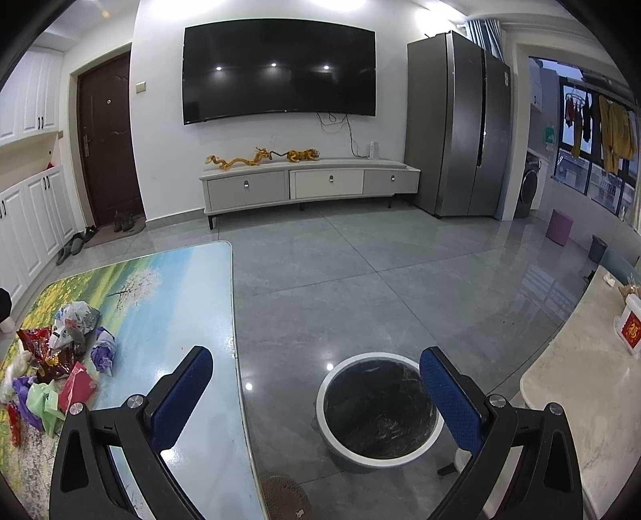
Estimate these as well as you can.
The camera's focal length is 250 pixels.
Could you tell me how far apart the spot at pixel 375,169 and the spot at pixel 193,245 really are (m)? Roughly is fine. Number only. 1.5
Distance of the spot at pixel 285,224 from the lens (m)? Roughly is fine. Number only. 1.8
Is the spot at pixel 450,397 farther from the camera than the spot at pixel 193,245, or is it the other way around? spot at pixel 193,245
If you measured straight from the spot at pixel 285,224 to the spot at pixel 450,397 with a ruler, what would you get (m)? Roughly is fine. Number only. 1.8
